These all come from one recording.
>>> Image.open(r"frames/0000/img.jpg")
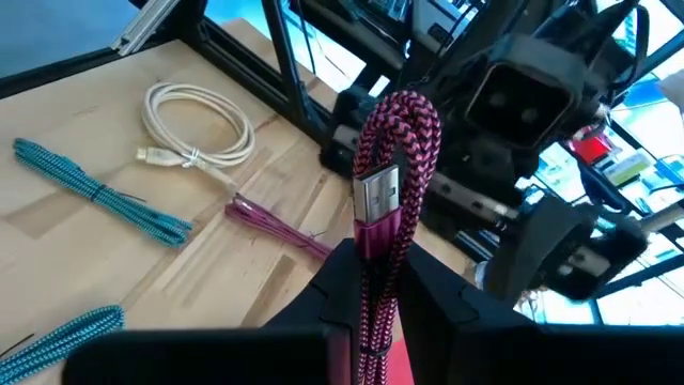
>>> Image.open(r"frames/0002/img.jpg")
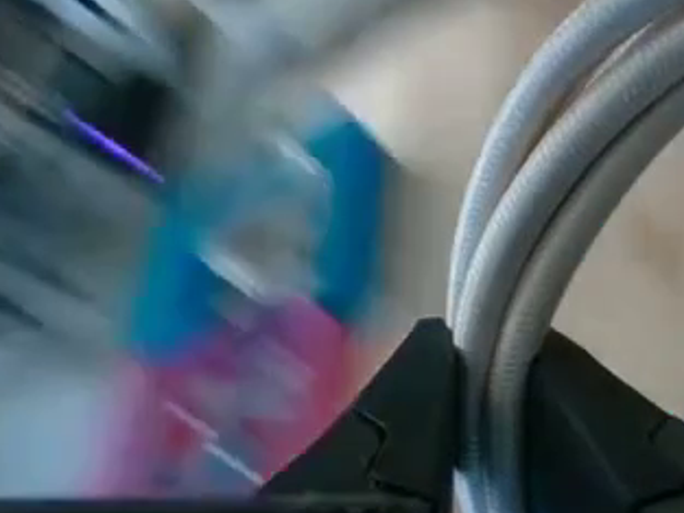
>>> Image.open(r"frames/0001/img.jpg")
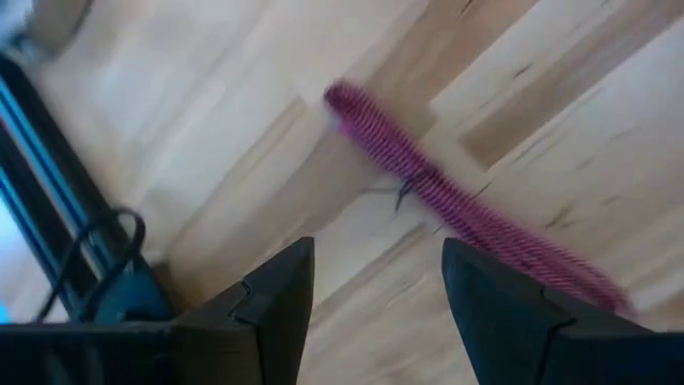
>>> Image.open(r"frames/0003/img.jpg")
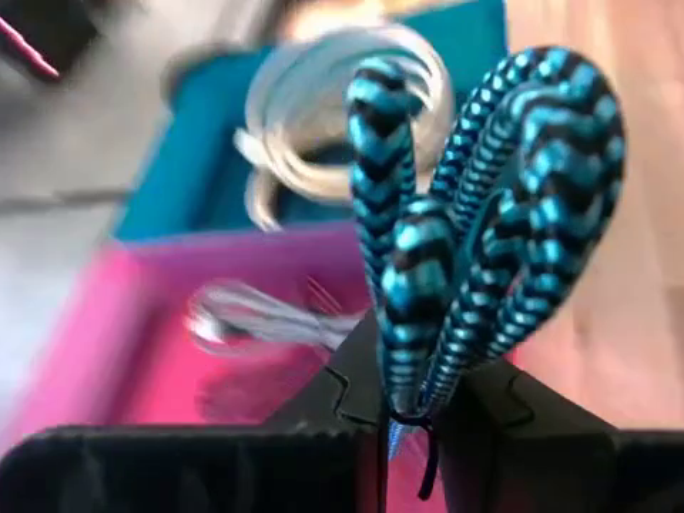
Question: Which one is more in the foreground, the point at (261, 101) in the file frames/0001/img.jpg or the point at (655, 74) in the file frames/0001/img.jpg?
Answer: That's the point at (655, 74) in the file frames/0001/img.jpg.

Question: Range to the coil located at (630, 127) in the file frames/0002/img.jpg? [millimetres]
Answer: Estimated at 80 millimeters.

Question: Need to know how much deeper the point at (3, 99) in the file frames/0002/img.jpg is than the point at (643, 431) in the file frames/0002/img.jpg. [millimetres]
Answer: 3078 millimeters, approximately.

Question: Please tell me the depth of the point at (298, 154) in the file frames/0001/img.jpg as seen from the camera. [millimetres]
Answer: It's 201 millimeters away.

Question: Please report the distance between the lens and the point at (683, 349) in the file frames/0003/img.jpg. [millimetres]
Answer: It's about 208 millimeters away.

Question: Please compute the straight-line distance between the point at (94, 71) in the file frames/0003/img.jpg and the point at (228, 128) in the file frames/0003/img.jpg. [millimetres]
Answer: ~3045 millimeters

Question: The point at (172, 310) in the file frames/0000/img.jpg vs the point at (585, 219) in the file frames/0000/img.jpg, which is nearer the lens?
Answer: The point at (585, 219) in the file frames/0000/img.jpg.

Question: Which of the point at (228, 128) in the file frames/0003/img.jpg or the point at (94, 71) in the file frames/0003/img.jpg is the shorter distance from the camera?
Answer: The point at (228, 128) in the file frames/0003/img.jpg.

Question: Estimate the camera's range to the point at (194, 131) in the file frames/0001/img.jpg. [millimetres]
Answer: Its depth is about 227 millimeters.

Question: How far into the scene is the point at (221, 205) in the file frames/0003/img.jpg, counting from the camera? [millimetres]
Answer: 383 millimeters from the camera.

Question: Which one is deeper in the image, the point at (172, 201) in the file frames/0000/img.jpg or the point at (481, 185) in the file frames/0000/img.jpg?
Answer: The point at (172, 201) in the file frames/0000/img.jpg is more distant.

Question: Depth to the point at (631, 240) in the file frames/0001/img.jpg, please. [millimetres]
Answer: It's 148 millimeters away.

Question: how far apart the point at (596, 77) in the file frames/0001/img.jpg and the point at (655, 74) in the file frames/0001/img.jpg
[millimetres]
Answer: I'd say 20 millimeters.

